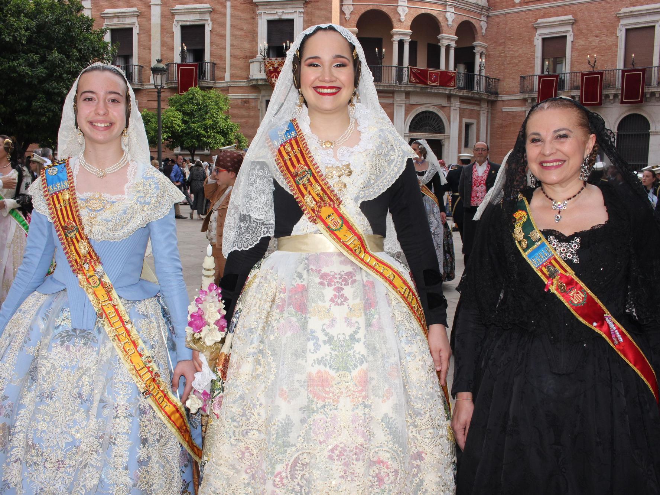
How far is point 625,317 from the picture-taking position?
2.03m

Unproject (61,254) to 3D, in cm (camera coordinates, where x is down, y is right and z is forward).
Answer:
(3, -106, 237)

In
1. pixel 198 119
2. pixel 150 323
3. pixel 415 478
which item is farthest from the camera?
pixel 198 119

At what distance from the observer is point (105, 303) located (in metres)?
2.27

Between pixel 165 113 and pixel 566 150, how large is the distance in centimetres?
2107

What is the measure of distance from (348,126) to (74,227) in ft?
3.77

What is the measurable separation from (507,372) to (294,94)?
4.54ft

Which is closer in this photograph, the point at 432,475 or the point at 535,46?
the point at 432,475

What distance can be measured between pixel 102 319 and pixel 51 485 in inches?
23.3

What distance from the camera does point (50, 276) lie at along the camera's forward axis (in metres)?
2.45

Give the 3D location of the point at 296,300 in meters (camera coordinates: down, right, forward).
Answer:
(0.19, -0.12, 2.13)

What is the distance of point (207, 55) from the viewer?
26.3 metres

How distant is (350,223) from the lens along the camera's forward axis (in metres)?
2.23

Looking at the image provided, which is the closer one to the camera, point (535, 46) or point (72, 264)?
point (72, 264)

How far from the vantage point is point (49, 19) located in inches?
751

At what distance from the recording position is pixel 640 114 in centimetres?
2464

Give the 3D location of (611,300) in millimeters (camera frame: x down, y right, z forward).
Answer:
(177, 931, 1998)

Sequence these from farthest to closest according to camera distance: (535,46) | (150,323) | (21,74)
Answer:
(535,46), (21,74), (150,323)

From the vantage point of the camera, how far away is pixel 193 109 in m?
21.8

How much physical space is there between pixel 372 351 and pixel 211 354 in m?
0.60

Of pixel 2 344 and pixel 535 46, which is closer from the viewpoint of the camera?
pixel 2 344

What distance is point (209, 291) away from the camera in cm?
219

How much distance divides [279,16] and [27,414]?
1010 inches
